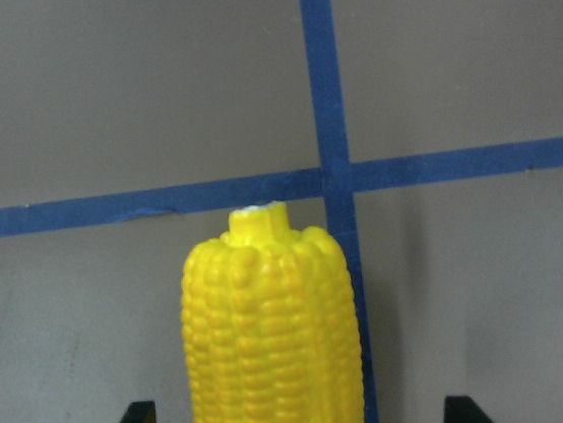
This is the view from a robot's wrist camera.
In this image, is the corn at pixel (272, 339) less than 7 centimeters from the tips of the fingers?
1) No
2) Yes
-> 2) Yes
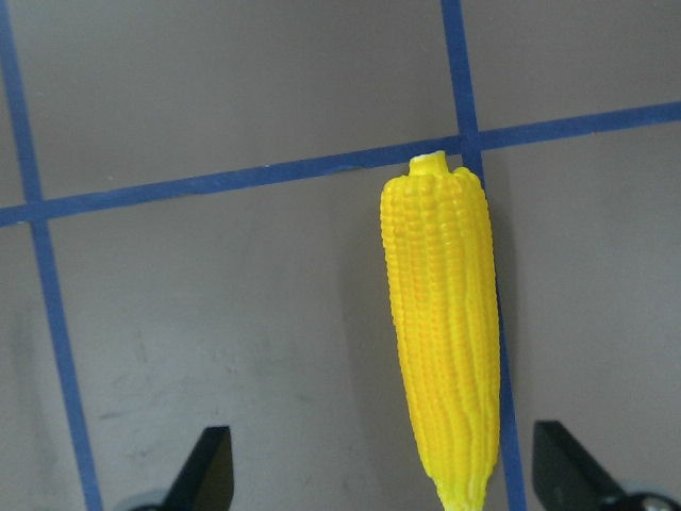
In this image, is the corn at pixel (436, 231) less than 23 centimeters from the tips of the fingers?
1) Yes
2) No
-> 1) Yes
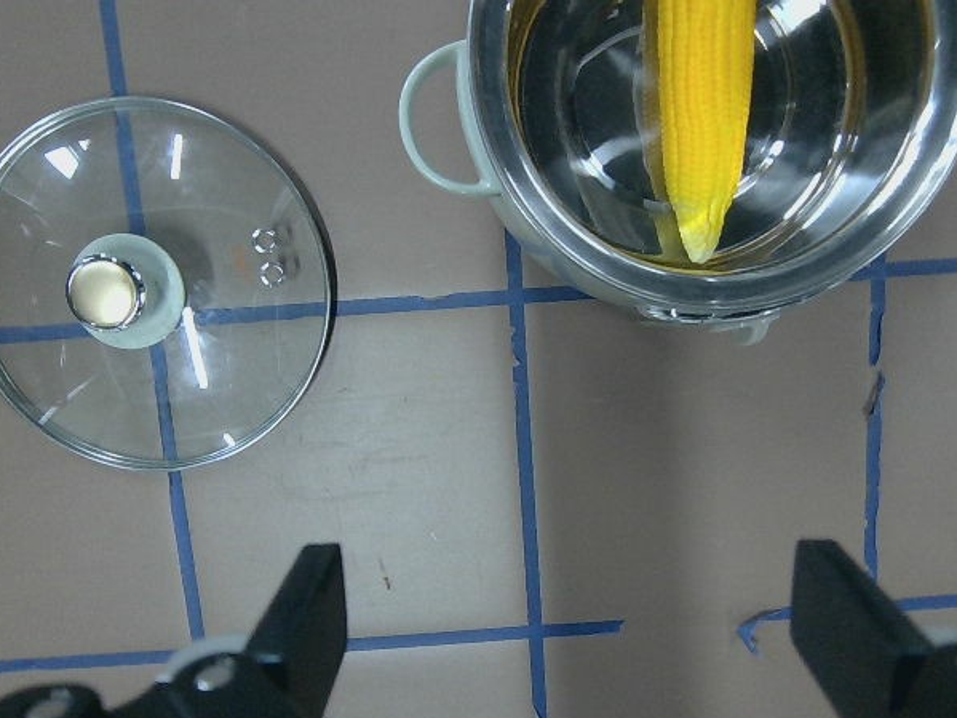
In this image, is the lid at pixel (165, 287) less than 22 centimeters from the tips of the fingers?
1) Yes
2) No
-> 2) No
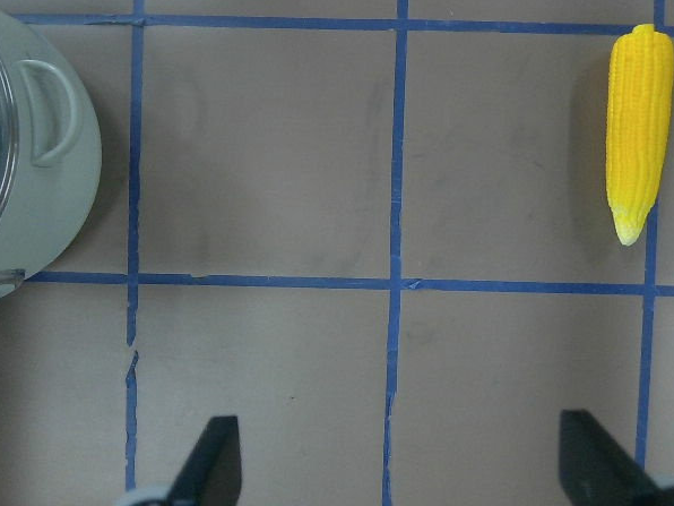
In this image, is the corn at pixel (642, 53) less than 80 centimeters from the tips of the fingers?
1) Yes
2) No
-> 1) Yes
